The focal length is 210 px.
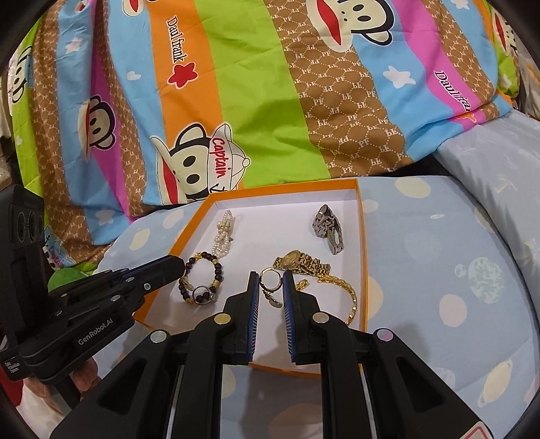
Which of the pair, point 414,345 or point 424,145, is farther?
point 424,145

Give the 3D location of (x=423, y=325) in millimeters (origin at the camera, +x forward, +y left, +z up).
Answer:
(115, -116, -75)

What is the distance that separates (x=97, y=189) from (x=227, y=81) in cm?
46.8

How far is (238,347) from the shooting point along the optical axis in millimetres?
64

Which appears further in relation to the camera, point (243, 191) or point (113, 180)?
point (113, 180)

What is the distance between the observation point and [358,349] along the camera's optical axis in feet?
0.20

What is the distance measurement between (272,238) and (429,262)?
168 millimetres

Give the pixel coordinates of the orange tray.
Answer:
(361, 237)

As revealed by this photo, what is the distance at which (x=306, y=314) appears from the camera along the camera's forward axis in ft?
0.26

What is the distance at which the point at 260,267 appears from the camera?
8.35 inches

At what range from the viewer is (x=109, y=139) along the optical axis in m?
0.45

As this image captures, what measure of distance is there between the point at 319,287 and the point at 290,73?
35.5 centimetres

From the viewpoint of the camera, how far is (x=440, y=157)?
8.77 inches

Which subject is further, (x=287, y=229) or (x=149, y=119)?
(x=149, y=119)

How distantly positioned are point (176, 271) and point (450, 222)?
278 mm

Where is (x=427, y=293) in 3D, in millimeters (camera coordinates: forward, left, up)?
(131, -129, -55)

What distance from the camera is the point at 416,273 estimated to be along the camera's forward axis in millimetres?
148

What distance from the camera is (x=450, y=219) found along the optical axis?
0.17m
